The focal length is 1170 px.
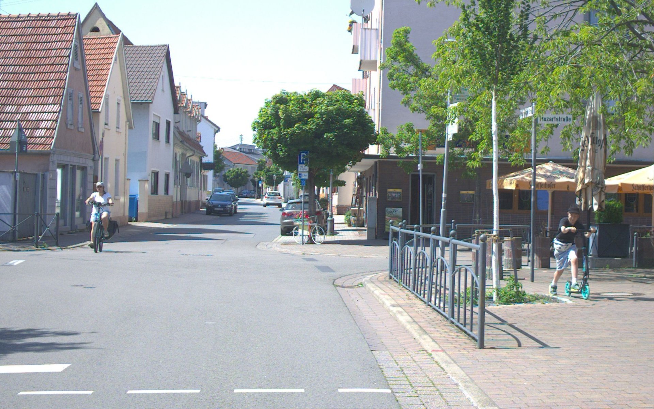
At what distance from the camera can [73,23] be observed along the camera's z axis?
4066 cm

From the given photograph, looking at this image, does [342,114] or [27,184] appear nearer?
[27,184]

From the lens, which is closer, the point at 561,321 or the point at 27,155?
the point at 561,321

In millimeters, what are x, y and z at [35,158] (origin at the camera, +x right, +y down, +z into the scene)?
(-9363, -1332, 37723)

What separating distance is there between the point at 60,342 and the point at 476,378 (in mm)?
4776

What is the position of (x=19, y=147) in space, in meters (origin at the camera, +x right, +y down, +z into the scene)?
(-9.82, -1.70, 37.56)

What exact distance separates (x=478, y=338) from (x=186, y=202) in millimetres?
56868

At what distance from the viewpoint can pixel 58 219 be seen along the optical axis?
3732 cm

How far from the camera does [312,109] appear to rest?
3751 cm

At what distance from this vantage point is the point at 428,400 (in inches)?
325

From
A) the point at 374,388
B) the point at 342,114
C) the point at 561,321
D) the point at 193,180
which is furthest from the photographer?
the point at 193,180

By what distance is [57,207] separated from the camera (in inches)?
1467

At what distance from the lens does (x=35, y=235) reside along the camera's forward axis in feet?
114

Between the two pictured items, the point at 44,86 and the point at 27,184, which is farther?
the point at 44,86

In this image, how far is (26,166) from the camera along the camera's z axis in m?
37.8

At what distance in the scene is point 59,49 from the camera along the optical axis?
40.1 metres

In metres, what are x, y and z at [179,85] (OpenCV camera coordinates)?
(-7.92, -6.21, 63.58)

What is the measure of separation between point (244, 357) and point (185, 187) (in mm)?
58128

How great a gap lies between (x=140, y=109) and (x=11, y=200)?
17589mm

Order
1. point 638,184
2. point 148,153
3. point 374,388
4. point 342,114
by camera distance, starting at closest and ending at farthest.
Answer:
point 374,388 → point 638,184 → point 342,114 → point 148,153

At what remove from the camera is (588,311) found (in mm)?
14155

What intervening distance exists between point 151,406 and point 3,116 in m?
32.5

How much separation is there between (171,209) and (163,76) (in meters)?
7.26
